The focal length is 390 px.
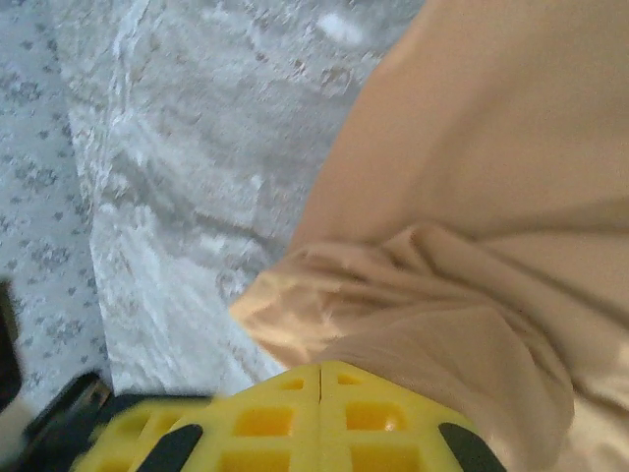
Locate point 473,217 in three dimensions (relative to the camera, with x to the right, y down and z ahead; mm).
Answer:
(67, -8, 162)

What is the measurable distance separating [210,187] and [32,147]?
1.256ft

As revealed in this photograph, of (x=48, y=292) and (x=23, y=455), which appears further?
(x=48, y=292)

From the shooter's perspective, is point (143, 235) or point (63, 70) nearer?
point (143, 235)

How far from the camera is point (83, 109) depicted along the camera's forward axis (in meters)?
0.451

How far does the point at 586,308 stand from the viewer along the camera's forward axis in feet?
0.448

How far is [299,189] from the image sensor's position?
0.247 meters

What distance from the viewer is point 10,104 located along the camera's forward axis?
0.501 m

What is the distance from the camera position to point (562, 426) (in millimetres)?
146

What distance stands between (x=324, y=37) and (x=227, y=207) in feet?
0.476

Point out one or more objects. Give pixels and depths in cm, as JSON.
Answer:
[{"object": "t-shirt", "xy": [452, 247], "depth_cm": 16.3}]

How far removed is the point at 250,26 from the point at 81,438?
24.1cm

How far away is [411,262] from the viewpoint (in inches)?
6.73

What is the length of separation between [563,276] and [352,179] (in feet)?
0.333

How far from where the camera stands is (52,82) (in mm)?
534

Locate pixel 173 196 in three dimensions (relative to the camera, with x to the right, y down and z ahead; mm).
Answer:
(-131, -37, 352)

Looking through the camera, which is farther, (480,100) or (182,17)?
(182,17)

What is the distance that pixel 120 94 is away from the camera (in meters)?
0.383
